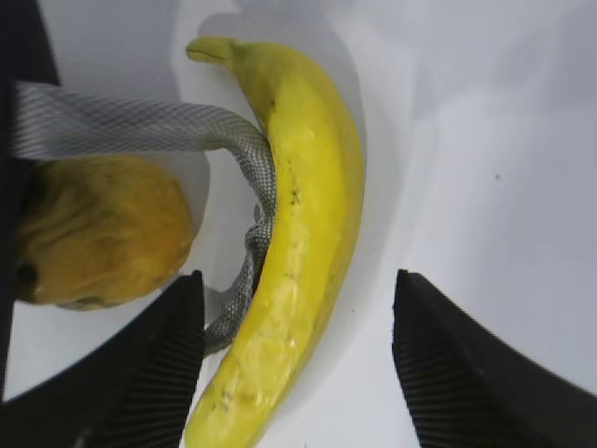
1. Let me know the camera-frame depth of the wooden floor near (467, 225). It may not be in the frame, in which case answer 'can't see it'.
can't see it
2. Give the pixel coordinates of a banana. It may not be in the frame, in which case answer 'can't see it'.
(303, 234)
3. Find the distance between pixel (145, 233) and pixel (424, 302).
Roughly 5.9 in
